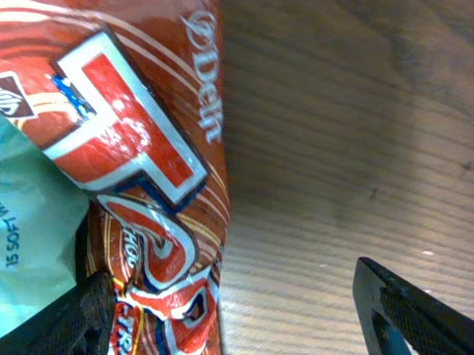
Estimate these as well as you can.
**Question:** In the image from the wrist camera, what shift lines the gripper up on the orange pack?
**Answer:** left 0.9 inches, up 2.5 inches

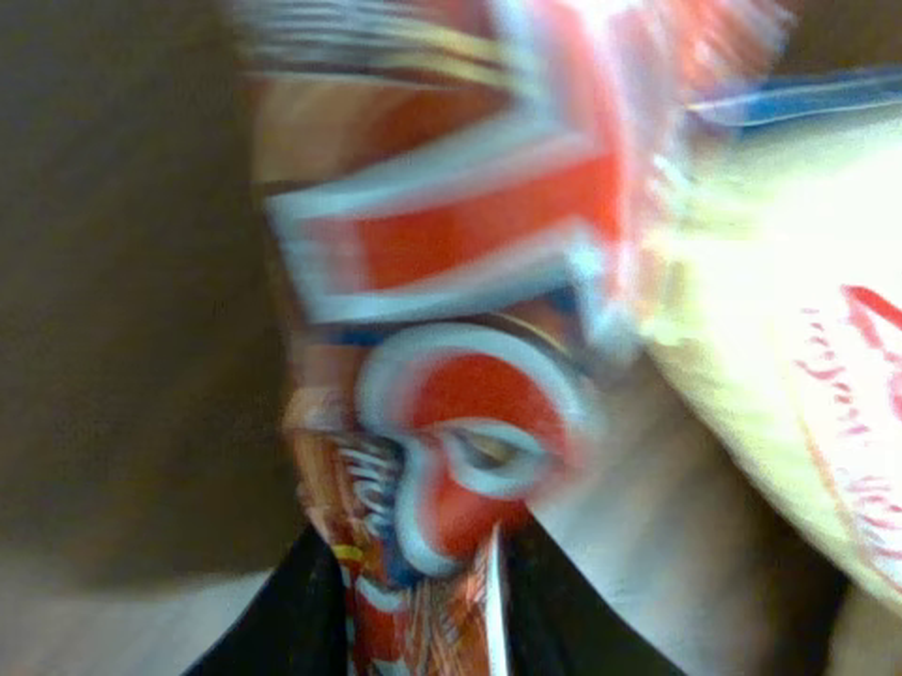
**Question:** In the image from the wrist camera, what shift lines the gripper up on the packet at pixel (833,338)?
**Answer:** right 3.3 inches, up 0.8 inches

